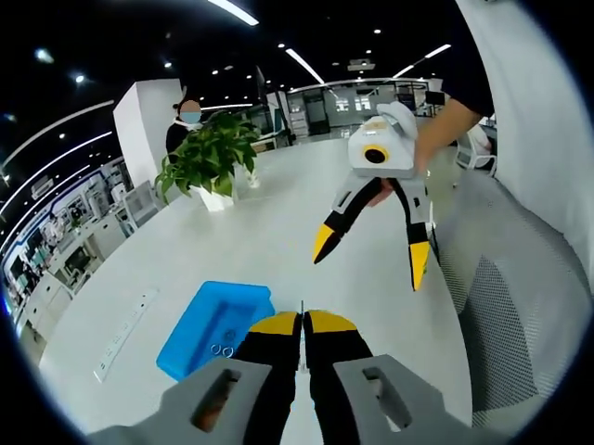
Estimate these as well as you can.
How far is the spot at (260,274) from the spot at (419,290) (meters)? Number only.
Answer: 0.274
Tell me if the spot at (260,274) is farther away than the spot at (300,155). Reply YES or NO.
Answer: NO
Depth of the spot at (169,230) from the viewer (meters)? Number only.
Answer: 0.638
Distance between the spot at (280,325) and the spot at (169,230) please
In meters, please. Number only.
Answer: 0.742
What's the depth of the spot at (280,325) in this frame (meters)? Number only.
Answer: 0.090
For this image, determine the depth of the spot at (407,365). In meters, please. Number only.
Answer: 0.155
